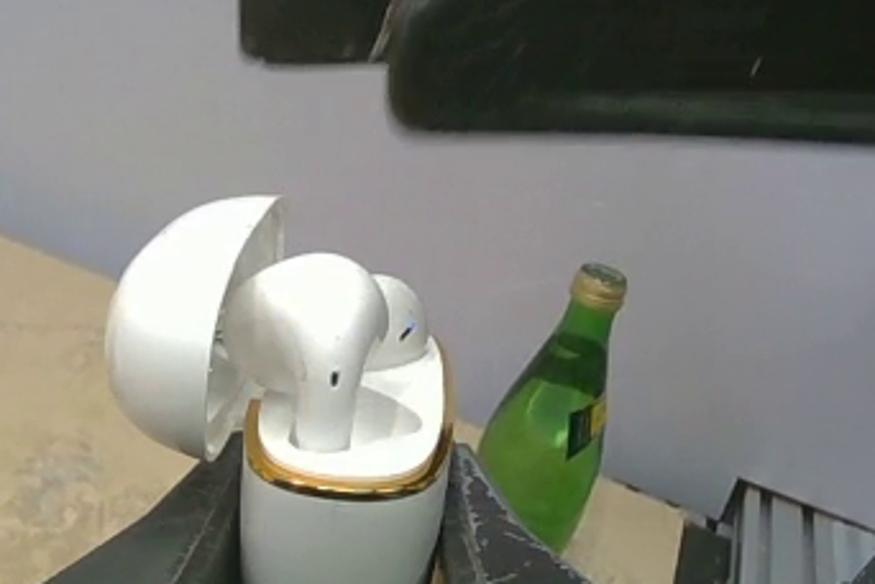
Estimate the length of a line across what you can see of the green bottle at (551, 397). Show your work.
Real size ≈ 5.0 cm
Endpoints: (515, 384), (604, 417)
Size in the image = sqrt((604 - 515)^2 + (417 - 384)^2) = 95 px
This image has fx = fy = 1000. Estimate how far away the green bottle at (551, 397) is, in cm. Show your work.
Distance = focal length * real size / size in the image = 1000 * 5.0 / 95 = 52.6 cm
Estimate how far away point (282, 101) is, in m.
0.73
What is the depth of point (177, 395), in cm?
9.9
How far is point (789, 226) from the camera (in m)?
0.64
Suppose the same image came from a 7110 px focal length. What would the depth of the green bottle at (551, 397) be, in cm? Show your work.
Distance = focal length * real size / size in the image = 7110 * 5.0 / 95 = 374.2 cm
